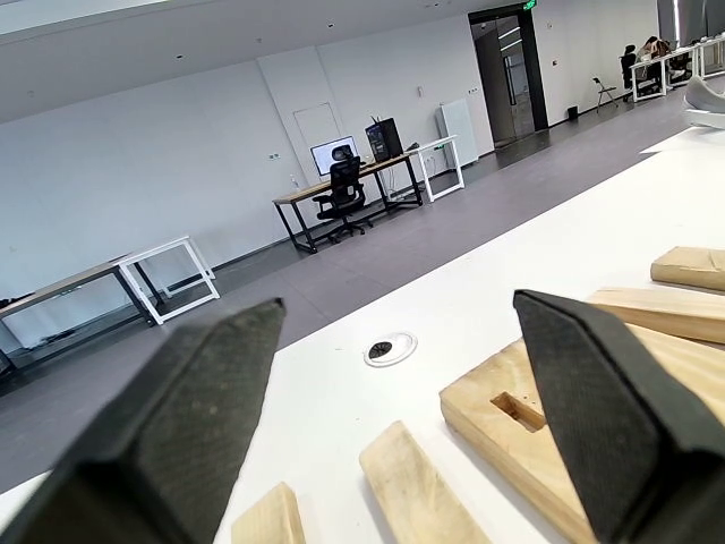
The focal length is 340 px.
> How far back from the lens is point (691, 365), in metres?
0.199 metres
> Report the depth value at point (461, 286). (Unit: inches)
18.9 inches
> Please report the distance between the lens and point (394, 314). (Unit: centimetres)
46.8 centimetres
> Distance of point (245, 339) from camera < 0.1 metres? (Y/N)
Y
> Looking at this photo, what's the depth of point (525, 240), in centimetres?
55.1 centimetres
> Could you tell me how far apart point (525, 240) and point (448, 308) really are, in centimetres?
21.3 centimetres
